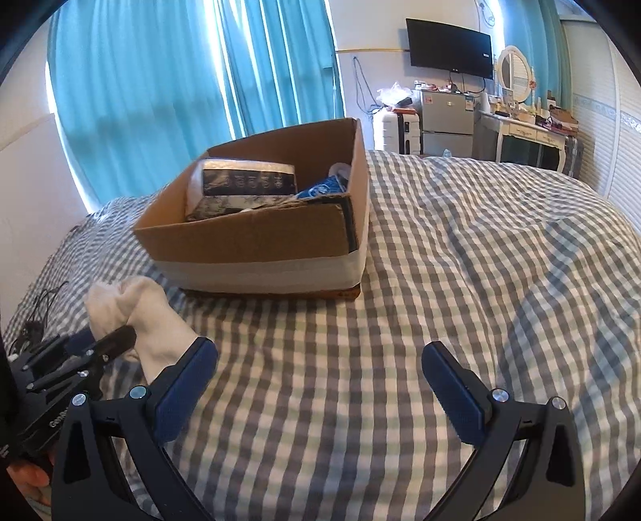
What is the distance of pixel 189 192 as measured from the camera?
255 millimetres

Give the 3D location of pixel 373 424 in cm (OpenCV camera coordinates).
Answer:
(3.8, 10.9, 14.7)

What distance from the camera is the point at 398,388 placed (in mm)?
165

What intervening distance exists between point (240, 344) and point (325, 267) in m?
0.104

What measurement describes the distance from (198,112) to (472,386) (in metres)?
1.836

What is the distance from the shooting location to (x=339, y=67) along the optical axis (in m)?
1.419

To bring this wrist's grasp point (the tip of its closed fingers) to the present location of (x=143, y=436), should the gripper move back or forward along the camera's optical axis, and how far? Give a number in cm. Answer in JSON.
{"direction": "back", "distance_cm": 8.8}

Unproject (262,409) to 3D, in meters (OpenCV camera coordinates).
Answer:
(-0.044, 0.105, 0.162)

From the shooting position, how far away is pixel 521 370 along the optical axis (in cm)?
14.0

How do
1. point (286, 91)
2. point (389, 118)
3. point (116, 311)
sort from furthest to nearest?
point (286, 91)
point (389, 118)
point (116, 311)

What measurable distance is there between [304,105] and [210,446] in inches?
84.92

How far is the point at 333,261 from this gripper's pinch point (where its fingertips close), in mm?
71

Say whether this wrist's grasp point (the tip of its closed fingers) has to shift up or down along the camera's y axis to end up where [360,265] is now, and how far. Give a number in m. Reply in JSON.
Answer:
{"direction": "up", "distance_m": 0.040}

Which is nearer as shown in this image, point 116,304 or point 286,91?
point 116,304

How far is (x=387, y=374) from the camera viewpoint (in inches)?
6.87

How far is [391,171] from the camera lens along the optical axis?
37.3 centimetres

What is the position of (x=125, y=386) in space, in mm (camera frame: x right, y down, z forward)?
(-197, 117, 170)

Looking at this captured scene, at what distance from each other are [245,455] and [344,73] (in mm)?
2110

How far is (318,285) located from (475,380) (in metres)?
0.153

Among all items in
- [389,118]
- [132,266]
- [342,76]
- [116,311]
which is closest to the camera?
[116,311]

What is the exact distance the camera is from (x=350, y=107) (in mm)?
1636

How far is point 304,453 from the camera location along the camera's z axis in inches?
5.33

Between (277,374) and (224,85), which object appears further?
(224,85)

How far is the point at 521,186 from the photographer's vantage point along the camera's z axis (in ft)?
1.026

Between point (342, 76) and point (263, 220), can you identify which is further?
point (342, 76)

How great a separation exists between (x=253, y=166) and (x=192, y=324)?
0.179 metres

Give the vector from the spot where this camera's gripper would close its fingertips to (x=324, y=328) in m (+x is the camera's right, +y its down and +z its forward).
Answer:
(0.002, 0.015, 0.083)
